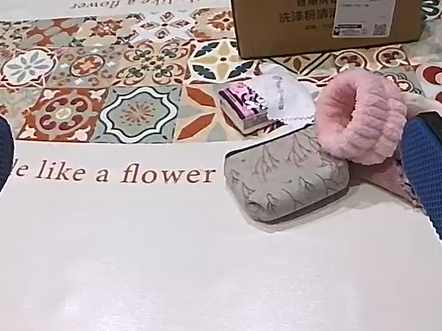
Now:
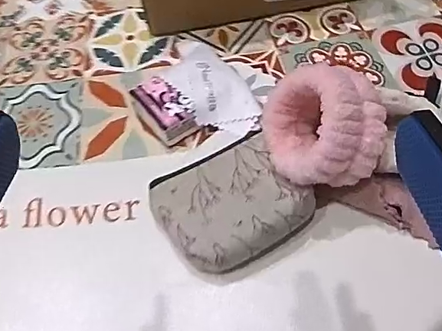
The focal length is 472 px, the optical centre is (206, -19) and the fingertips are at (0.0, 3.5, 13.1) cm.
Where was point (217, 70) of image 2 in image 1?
[288, 82]
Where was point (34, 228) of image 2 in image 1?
[130, 183]
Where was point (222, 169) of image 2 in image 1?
[282, 148]
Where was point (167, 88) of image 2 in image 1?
[248, 90]
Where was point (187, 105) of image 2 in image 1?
[262, 103]
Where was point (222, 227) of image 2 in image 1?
[276, 184]
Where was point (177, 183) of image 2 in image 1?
[246, 155]
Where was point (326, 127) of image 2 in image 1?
[357, 111]
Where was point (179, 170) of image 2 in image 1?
[249, 147]
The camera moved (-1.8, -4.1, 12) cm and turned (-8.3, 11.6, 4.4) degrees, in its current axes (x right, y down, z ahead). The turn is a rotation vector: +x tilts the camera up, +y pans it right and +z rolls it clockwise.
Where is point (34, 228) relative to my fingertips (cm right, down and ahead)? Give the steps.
In image 1: (130, 183)
Lens distortion: too large to triangulate
Estimated depth ≈ 29.7 cm
Right of the camera ≈ -12.7 cm
Down from the camera ≈ 18.2 cm
Offset = (right, down, depth) − fingertips = (-12.7, 18.2, 29.7) − (0.0, 3.5, 13.1) = (-12.7, 14.7, 16.6) cm
Would closing now pinch that exact spot? no
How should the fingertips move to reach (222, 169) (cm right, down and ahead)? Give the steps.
In image 1: (282, 148)
Lens distortion: significant, but it mostly cancels in the depth
Corrected for the turn = (282, 148) rotated by (8.3, -11.6, -4.4) degrees = (194, 70)
Shift in y = 70 − 169 = -99 px
Pixels from centre = 70 − (-19) = 89 px
Depth = (focal length × move down − pixels from centre × move ahead) / shift = (472 × (-4.1) − 89 × 12) / (-99) = (-1935.2 − 1068) / (-99) = -3003.2 / (-99) = 30.3 cm
Right of the camera ≈ 1.1 cm
Down from the camera ≈ 12.8 cm
Offset = (right, down, depth) − fingertips = (1.1, 12.8, 30.3) − (0.0, 3.5, 13.1) = (1.1, 9.3, 17.2) cm
Would closing now pinch that exact spot? no
